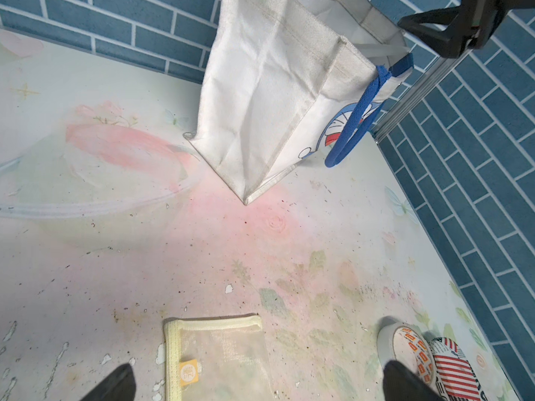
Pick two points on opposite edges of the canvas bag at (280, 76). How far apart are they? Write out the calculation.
Physical span ≈ 28.8 cm
Opposite edges: (219, 18), (353, 146)
Span in the image = √((353 − 219)² + (146 − 18)²) = 185 px
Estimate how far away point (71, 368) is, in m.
0.231
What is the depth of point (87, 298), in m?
0.262
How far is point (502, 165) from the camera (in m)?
0.570
